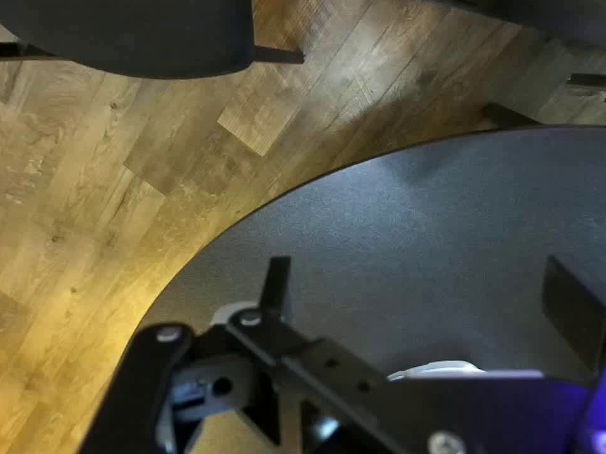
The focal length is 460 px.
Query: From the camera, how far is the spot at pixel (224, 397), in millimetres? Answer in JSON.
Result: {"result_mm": 116}
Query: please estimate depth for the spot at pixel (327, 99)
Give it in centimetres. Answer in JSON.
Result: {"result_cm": 126.9}
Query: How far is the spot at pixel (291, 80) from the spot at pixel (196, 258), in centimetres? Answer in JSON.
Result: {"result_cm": 88.2}
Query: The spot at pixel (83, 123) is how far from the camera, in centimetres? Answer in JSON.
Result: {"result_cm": 142.6}
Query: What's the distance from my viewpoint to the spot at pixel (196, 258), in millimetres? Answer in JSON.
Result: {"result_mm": 504}
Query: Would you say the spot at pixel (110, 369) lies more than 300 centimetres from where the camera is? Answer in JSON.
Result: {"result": false}
